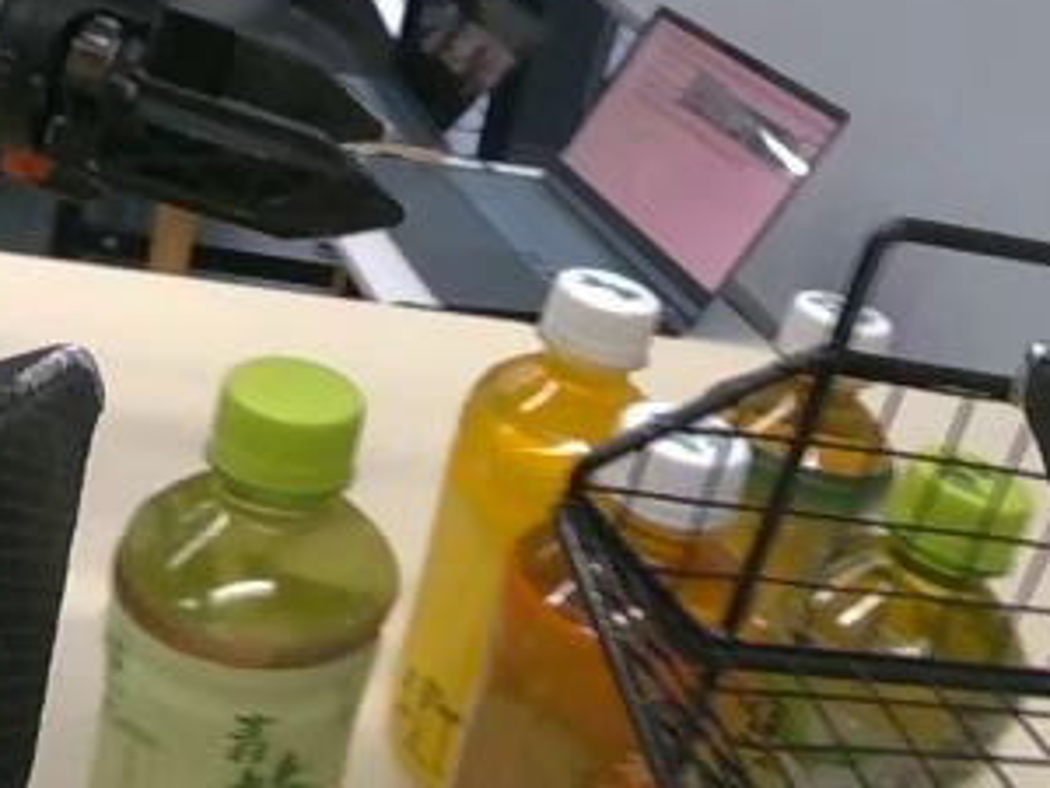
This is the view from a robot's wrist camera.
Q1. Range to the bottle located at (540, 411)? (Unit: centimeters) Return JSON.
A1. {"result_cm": 34.2}

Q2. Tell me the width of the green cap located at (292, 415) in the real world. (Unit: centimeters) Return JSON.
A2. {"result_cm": 3.1}

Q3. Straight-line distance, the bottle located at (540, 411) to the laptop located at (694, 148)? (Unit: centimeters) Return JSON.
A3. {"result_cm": 87.8}

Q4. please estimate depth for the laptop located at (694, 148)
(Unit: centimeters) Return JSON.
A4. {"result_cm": 119.1}

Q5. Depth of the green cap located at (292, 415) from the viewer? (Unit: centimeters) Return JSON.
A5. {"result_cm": 29.1}

